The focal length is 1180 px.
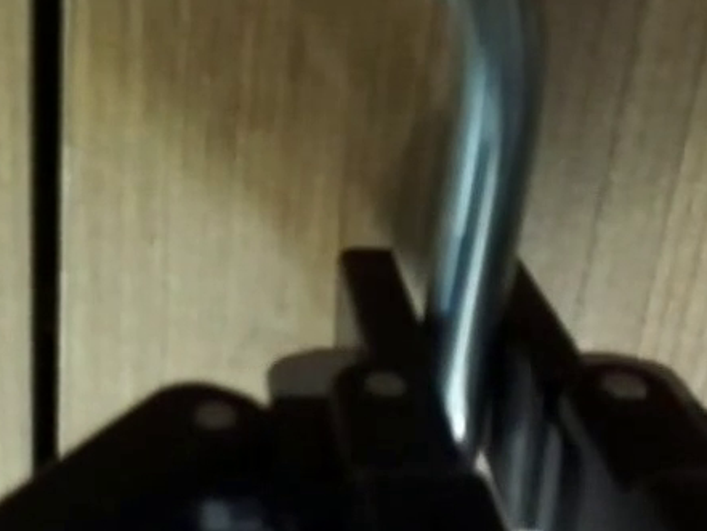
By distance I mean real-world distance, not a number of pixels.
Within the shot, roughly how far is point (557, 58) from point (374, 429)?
0.071m

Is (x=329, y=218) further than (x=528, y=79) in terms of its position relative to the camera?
Yes

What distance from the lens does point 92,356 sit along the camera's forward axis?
0.181 meters

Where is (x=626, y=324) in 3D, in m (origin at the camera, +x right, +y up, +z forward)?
(0.042, -0.009, 0.189)

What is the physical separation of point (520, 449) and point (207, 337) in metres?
0.056

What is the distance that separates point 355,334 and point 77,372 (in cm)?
5.5

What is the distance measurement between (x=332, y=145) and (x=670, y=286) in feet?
0.189

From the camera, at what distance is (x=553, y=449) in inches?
5.33

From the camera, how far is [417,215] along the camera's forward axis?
17.6 cm

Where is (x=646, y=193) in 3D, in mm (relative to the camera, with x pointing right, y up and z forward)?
(43, 11, 179)

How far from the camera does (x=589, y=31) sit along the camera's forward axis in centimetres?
16.6

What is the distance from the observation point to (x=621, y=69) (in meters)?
0.169

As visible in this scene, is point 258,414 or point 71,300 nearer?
point 258,414

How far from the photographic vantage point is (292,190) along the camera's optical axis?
172 mm

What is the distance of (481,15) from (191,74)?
0.045 m

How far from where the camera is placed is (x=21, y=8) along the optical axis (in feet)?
0.511

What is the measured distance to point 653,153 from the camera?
0.577 ft

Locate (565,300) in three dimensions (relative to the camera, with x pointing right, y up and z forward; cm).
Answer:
(3.2, -0.5, 18.5)

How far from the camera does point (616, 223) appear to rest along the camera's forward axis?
180 mm

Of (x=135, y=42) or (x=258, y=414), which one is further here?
(x=135, y=42)
